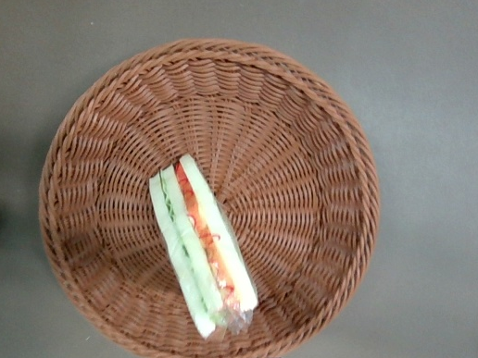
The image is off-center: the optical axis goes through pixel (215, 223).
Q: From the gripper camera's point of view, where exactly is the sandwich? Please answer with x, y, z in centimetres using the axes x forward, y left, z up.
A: 27.6, 1.2, -1.9
